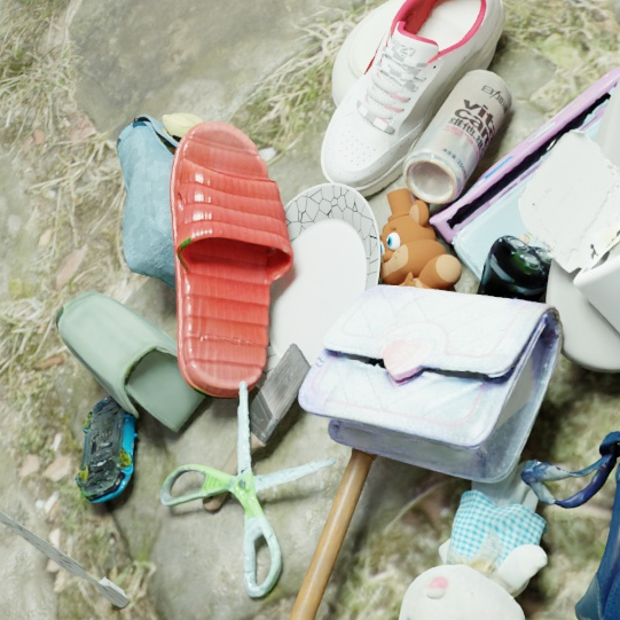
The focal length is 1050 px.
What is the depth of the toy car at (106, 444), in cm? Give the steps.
Edges: (110, 397), (94, 503)
Real size ≈ 9.5 cm
Size in pixels = √((110 - 94)² + (503 - 397)²) = 107 px
Distance = focal length × real size / size in pixels = 1050 × 9.5 / 107 = 93.2 cm
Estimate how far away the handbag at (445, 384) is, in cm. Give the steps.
Edges: (324, 340), (544, 399)
Real size ≈ 15.8 cm
Size in pixels = √((544 - 324)² + (399 - 340)²) = 228 px
Distance = focal length × real size / size in pixels = 1050 × 15.8 / 228 = 72.8 cm
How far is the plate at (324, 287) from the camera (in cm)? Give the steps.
Edges: (332, 183), (311, 362)
Real size ≈ 15.5 cm
Size in pixels = √((332 - 311)² + (362 - 183)²) = 180 px
Distance = focal length × real size / size in pixels = 1050 × 15.5 / 180 = 90.4 cm
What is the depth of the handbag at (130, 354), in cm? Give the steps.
Edges: (69, 301), (192, 416)
Real size ≈ 14.7 cm
Size in pixels = √((192 - 69)² + (416 - 301)²) = 168 px
Distance = focal length × real size / size in pixels = 1050 × 14.7 / 168 = 91.9 cm
